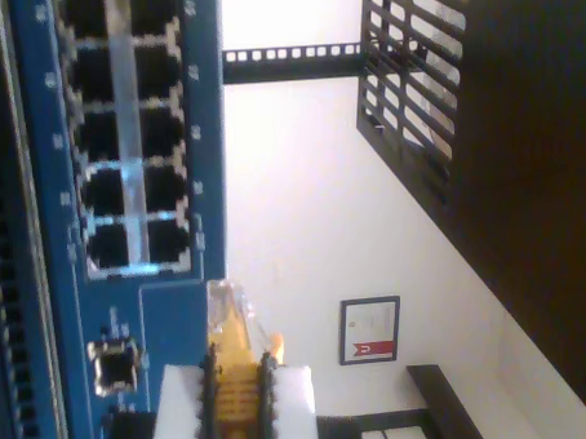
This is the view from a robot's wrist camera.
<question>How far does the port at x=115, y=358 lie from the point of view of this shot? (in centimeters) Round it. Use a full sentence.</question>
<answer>From the lens, the port at x=115, y=358 is about 20 cm away.</answer>
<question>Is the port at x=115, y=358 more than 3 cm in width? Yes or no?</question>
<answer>No</answer>
